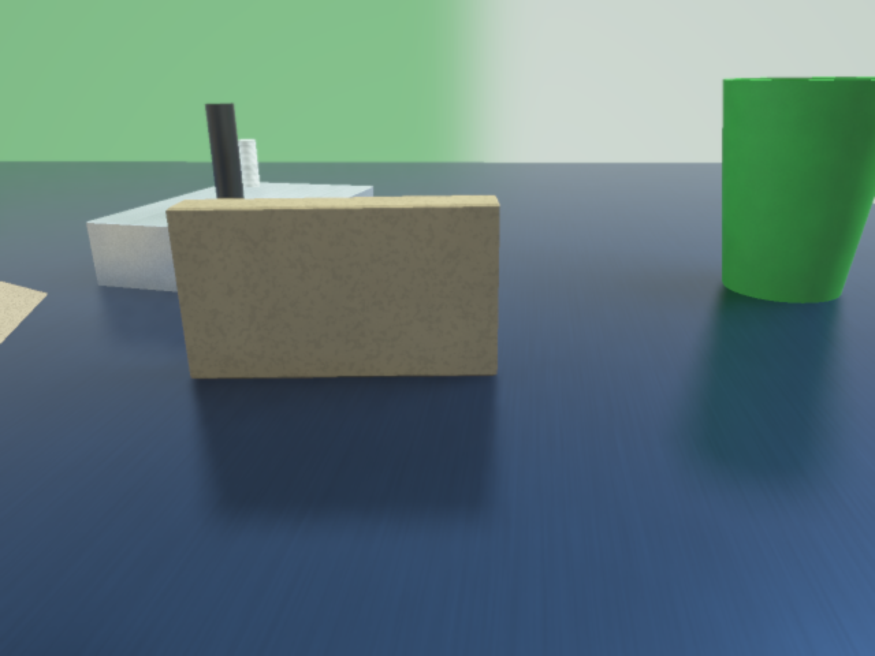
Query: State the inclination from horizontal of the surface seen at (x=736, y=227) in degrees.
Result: 83
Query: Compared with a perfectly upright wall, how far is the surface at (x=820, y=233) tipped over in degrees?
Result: 7
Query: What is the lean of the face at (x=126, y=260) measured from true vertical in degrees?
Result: 0
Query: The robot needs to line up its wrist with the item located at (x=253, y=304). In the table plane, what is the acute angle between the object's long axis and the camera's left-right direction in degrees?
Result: 0
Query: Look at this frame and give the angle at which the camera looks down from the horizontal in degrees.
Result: 20
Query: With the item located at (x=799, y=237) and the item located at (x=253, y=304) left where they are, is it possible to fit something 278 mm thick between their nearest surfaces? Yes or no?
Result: no
